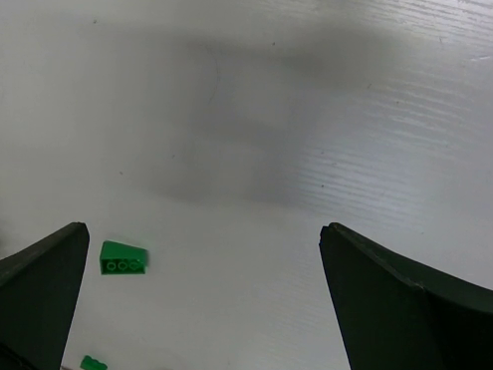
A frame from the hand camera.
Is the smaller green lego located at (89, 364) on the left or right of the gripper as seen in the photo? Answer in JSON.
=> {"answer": "left"}
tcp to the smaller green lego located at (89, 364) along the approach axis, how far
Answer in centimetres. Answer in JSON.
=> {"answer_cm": 2.4}
